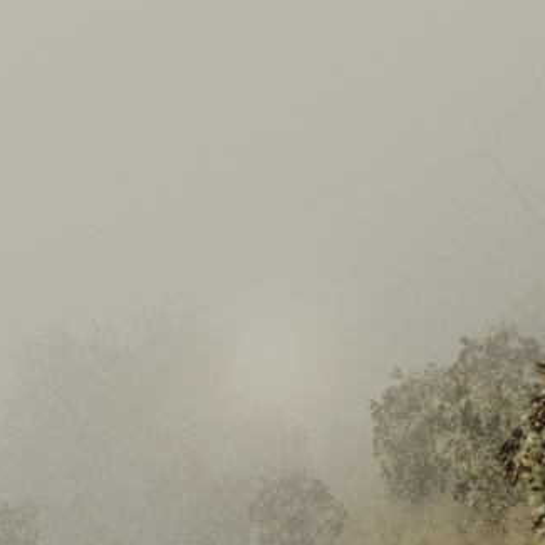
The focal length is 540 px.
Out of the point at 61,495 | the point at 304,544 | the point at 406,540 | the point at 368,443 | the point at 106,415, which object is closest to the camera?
the point at 406,540

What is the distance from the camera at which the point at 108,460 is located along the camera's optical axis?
32.2 meters

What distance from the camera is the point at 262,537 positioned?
1884 centimetres

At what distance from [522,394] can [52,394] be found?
25590 millimetres

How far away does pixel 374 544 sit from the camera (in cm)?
1474

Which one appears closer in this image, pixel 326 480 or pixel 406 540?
pixel 406 540

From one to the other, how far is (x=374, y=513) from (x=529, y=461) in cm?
1554

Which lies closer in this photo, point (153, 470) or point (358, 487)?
point (358, 487)

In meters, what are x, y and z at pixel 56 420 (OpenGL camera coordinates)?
(-10.36, -7.45, -28.15)

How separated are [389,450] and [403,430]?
166 centimetres

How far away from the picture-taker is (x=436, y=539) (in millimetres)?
10923

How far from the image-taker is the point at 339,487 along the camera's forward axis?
3170cm

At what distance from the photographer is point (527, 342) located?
13918 millimetres

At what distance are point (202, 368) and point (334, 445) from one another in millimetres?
19728

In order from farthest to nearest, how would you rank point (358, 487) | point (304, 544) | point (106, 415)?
point (106, 415), point (358, 487), point (304, 544)

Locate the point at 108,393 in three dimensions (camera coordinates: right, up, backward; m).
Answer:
(-8.75, -6.83, -31.11)

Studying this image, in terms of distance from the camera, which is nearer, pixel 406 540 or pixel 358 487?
pixel 406 540

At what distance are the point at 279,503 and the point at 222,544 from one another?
6.85 metres

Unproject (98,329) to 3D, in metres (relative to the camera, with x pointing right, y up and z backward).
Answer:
(-8.88, -3.22, -30.32)

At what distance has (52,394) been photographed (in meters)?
29.5

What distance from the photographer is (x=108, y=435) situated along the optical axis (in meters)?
29.7

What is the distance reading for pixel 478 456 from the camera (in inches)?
390
